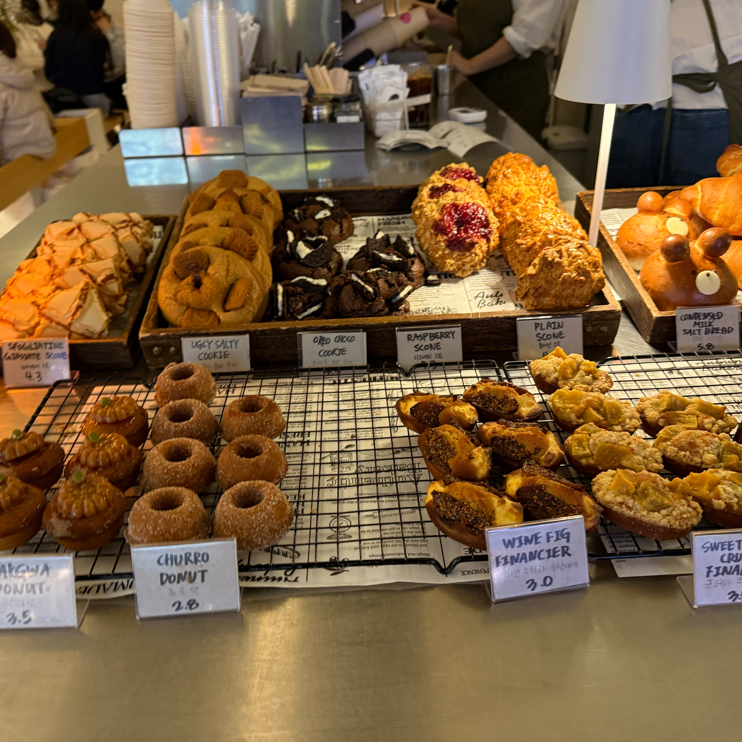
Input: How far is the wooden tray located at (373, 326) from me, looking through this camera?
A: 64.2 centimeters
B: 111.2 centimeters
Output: B
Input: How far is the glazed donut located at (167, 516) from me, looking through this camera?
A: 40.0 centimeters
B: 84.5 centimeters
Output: B
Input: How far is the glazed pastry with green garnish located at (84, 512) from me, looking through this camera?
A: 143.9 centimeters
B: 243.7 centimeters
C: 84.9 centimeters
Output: C
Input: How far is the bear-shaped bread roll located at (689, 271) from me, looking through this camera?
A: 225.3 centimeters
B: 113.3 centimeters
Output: B
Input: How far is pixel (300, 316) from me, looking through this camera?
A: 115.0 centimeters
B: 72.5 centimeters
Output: A
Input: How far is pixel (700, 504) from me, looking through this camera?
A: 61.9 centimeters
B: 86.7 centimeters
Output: B
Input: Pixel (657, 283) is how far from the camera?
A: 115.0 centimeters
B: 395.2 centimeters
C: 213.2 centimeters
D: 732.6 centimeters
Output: A
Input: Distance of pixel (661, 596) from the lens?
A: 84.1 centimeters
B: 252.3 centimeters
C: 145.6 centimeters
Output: A
